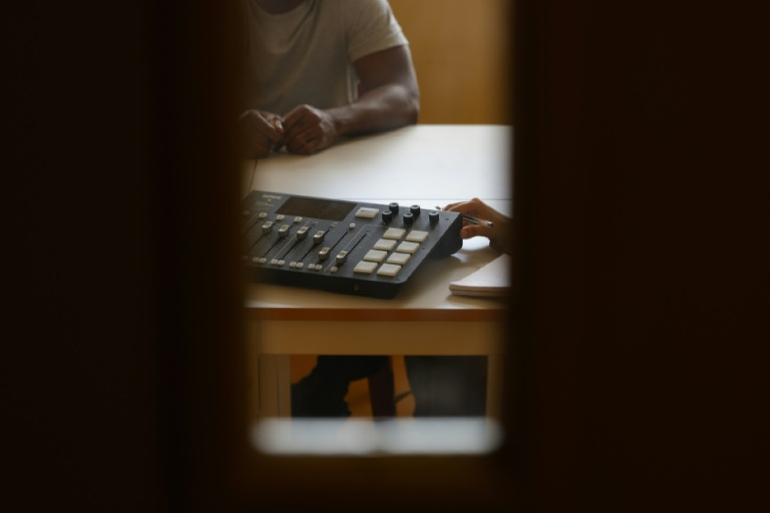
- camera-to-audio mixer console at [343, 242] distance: 2.07 m
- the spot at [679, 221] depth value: 1.07 m
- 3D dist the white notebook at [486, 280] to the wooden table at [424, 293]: 0.10 m
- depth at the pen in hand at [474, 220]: 2.19 m
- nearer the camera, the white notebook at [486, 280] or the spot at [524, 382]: the spot at [524, 382]
